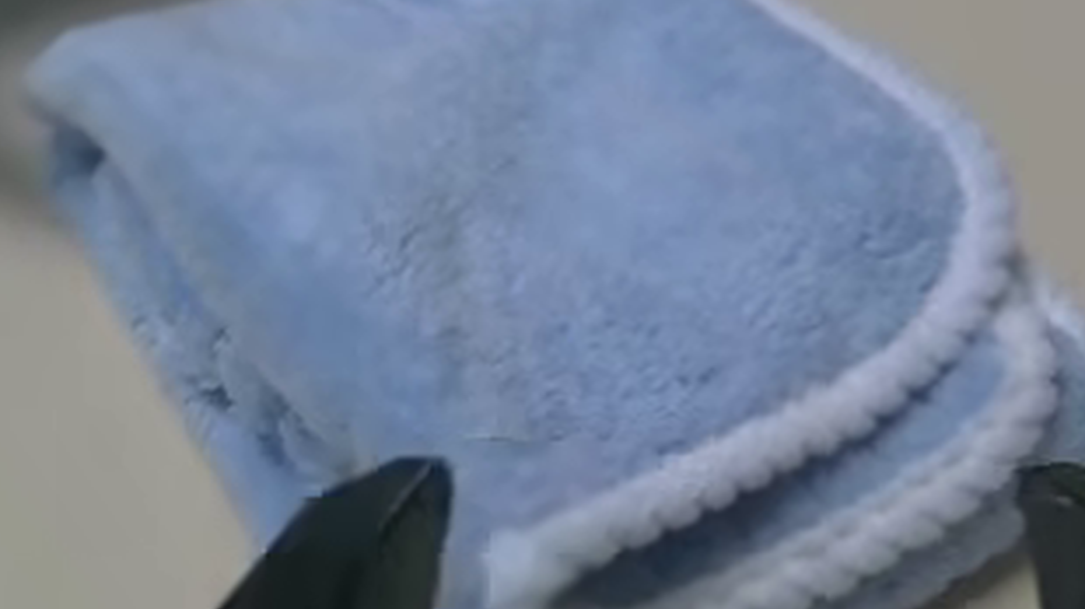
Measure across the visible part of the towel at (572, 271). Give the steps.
True size ~ 12.7 cm
Endpoints: (228, 483), (900, 71)
Size in pixels = sqrt((900 - 228)**2 + (483 - 71)**2) = 788 px
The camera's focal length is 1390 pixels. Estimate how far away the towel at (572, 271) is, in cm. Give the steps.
Distance from the camera = focal length * true size / size in pixels = 1390 * 12.7 / 788 = 22.4 cm
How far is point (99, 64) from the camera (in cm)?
23.1
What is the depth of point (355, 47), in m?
0.238
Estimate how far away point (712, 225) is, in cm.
20.3
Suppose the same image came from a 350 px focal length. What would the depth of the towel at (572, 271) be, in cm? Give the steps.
Distance from the camera = focal length * true size / size in pixels = 350 * 12.7 / 788 = 5.6 cm
